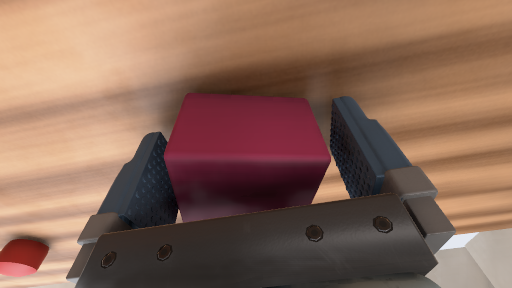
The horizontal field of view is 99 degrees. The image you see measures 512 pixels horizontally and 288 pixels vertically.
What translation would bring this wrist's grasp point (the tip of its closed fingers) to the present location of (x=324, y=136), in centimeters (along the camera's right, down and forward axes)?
(5.0, -0.3, 1.8)

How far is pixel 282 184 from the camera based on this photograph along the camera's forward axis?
0.101 metres

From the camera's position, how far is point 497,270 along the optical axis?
2060 mm

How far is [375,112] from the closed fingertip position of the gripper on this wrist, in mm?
81

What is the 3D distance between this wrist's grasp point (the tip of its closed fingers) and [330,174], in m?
0.084

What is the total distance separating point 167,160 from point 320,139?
0.217 ft

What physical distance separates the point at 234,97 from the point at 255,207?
0.060 m

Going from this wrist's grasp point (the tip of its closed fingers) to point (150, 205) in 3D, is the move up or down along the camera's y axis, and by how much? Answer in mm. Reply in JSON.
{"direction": "down", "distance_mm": 31}

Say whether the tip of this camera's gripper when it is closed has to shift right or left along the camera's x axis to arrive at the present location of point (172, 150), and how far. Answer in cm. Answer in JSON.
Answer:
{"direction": "left", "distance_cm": 3.0}

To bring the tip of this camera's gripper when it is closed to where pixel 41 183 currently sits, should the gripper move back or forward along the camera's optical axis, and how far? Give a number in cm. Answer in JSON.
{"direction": "forward", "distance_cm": 3.8}

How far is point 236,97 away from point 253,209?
61 millimetres

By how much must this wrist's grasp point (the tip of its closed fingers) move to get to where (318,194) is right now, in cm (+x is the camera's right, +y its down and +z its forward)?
(6.0, 4.8, 6.6)

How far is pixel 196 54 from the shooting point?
0.108 metres

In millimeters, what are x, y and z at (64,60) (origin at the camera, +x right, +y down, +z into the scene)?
(-94, -41, 107)

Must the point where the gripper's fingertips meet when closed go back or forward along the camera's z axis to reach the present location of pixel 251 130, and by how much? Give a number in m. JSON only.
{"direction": "back", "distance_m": 0.031}

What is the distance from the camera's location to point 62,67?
0.358 ft

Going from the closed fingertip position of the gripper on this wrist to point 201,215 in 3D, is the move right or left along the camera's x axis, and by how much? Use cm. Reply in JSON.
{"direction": "left", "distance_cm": 2.5}

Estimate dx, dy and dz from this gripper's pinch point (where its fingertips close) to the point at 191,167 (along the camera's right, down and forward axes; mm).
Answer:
(-23, 12, -41)

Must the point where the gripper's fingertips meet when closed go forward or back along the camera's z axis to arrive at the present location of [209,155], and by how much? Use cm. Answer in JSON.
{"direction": "back", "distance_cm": 4.4}

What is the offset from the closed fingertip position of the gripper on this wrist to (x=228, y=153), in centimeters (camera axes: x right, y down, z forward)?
(-0.8, 0.6, -4.3)
